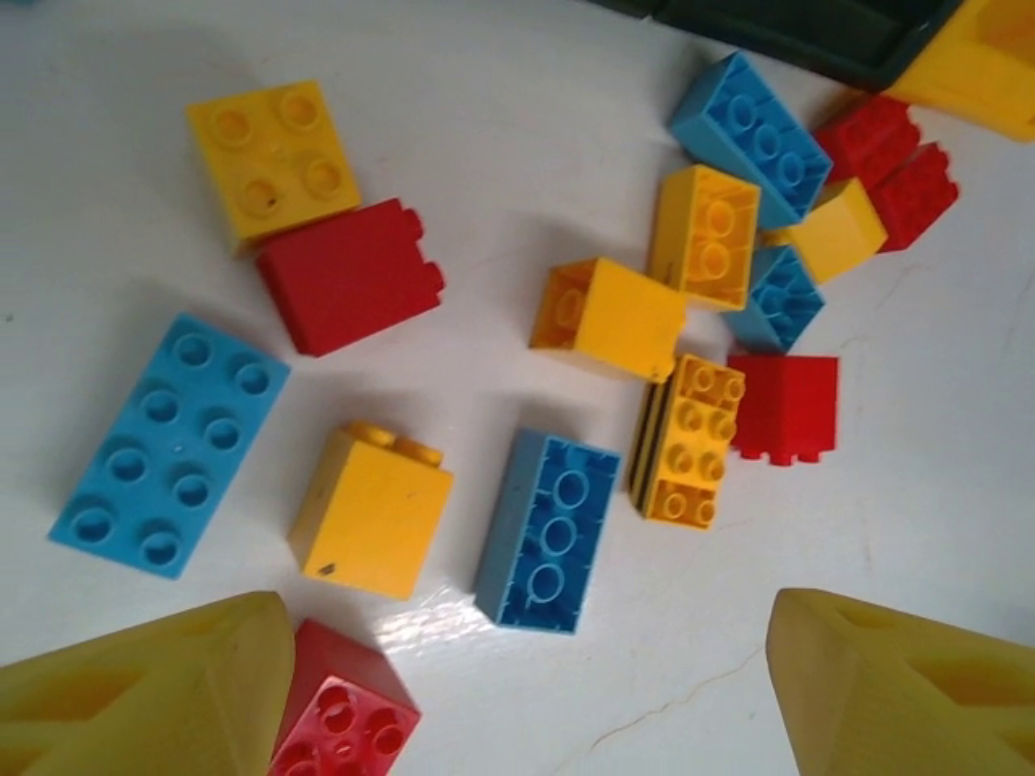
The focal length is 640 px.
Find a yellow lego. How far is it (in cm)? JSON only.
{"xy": [372, 508], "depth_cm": 17.4}
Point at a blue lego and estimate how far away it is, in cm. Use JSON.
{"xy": [141, 505], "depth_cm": 15.9}
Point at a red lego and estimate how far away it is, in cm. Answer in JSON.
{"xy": [346, 275], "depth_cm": 16.7}
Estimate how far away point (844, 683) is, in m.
0.07
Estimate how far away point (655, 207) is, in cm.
24.9
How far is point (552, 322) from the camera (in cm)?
22.1
